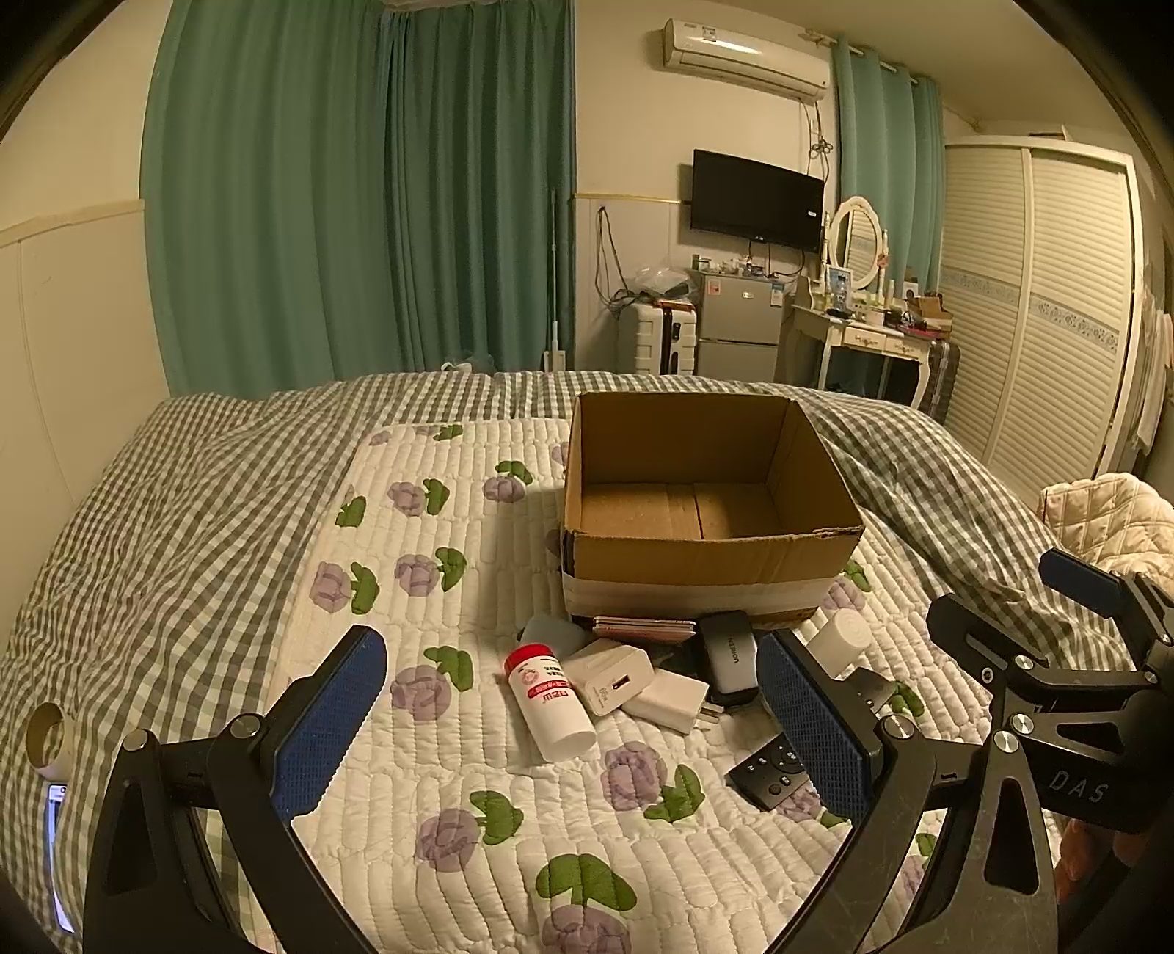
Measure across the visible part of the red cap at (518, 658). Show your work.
Physical size ~ 3.2 cm
Edge pixels: (503, 667), (546, 645)
Size in the image = sqrt((546 - 503)**2 + (667 - 645)**2) = 48 px
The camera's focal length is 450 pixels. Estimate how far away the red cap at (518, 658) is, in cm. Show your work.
Depth = focal length * physical size / size in the image = 450 * 3.2 / 48 = 30.0 cm
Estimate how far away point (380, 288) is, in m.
1.873
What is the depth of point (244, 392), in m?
1.030
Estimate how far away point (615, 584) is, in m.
0.306
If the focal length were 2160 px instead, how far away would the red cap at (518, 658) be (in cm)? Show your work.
Depth = focal length * physical size / size in the image = 2160 * 3.2 / 48 = 144.0 cm
